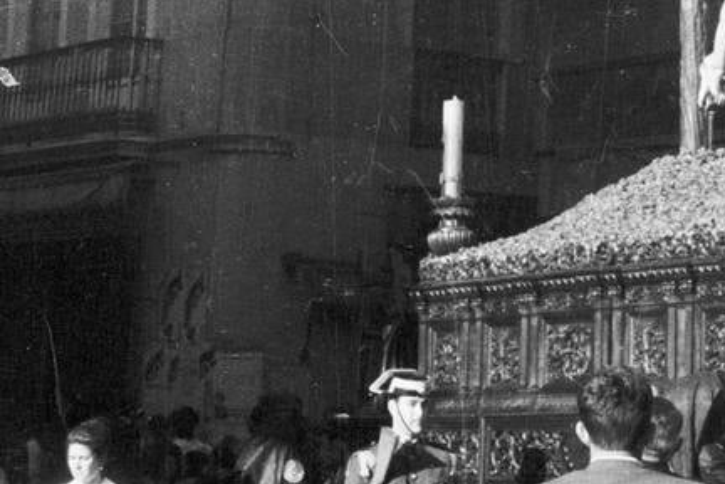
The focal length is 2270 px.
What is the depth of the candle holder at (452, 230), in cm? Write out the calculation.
Opposite edges: (443, 197), (443, 256)
Actual span ~ 29.0 cm
Apparent span = 256 - 197 = 59 px
Depth = focal length * actual span / apparent span = 2270 * 29.0 / 59 = 1115.8 cm
